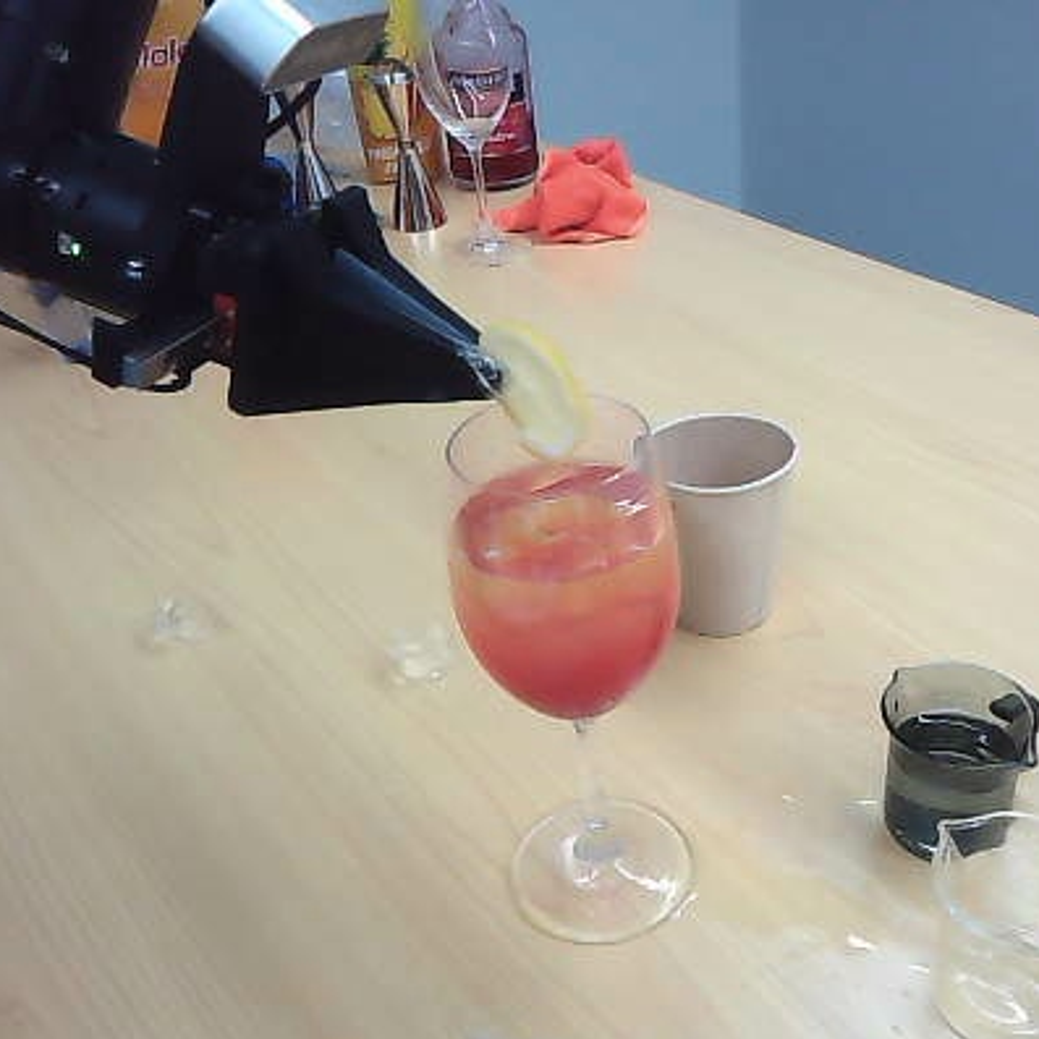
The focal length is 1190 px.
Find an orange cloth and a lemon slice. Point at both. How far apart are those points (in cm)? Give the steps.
Orange cloth: pixel (582, 202), depth ≈ 104.7 cm
Lemon slice: pixel (543, 393), depth ≈ 38.3 cm
Difference in the image plane ≈ 29.6 cm
Depth difference = 104.7 - 38.3 = 66.4 cm
Straight-line distance = √(difference in the image plane² + depth difference²) = √(29.6² + 66.4²) = 72.7 cm
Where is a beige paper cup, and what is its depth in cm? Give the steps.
Location: (728, 464)
Opposite edges: (724, 414), (724, 634)
Span in the image = 634 - 414 = 220 px
Actual span ≈ 11.1 cm
Distance = focal length × actual span / span in the image = 1190 × 11.1 / 220 = 60.0 cm
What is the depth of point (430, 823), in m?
0.520
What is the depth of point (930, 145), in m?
1.773
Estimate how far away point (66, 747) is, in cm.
57.5
